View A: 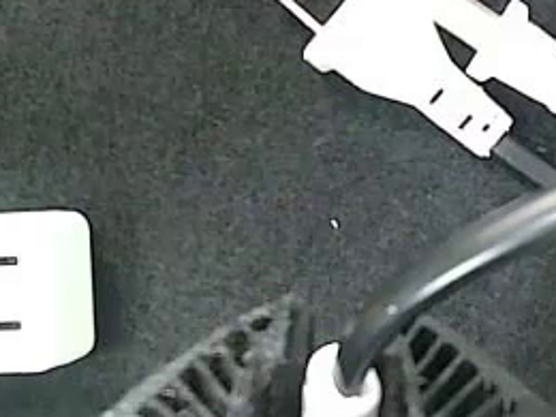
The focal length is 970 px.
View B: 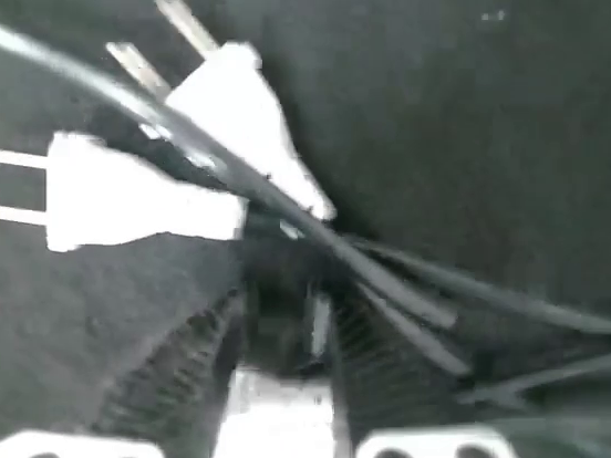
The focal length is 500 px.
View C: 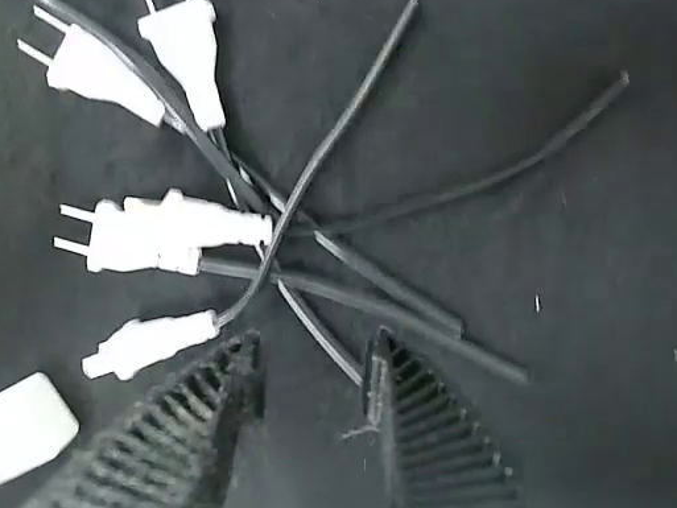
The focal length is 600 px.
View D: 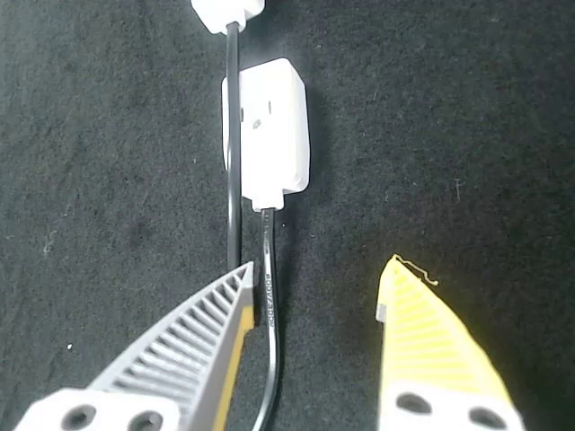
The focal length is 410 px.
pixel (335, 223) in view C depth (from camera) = 20.8 cm
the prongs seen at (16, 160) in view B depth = 10.5 cm
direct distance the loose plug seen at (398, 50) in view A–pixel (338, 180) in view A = 2.8 cm
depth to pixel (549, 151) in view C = 20.0 cm
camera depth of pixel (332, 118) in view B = 9.7 cm
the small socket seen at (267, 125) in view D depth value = 15.0 cm
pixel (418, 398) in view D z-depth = 8.1 cm
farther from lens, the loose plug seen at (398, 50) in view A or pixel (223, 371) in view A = the loose plug seen at (398, 50) in view A
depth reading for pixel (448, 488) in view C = 8.8 cm
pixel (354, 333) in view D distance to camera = 14.4 cm
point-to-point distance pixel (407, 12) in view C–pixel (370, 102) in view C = 2.9 cm
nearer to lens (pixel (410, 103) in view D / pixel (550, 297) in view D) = pixel (550, 297) in view D
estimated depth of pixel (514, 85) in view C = 19.7 cm
